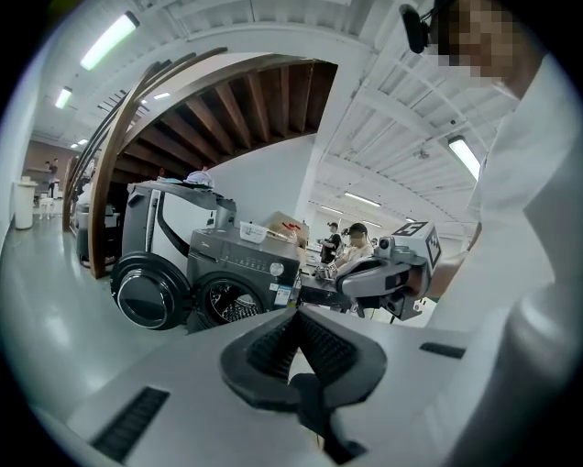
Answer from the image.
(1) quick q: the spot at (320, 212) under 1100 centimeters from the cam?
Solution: yes
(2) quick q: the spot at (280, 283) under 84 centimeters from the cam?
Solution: yes
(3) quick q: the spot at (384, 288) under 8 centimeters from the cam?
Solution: no
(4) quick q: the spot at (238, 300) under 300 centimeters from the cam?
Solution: yes
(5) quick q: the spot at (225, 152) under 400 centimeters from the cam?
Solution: yes
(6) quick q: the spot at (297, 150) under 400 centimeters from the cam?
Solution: yes
